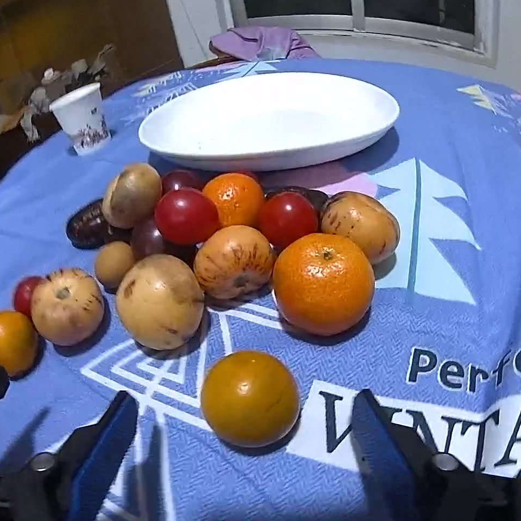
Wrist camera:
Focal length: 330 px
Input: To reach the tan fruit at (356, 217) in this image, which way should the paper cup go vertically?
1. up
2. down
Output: 2.
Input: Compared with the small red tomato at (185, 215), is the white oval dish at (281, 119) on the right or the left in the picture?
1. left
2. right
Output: 2.
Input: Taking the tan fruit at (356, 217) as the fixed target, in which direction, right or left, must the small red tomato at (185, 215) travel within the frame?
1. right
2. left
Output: 1.
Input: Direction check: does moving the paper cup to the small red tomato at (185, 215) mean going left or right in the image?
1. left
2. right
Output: 2.
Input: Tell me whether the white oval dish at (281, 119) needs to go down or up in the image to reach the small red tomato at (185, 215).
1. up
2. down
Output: 2.
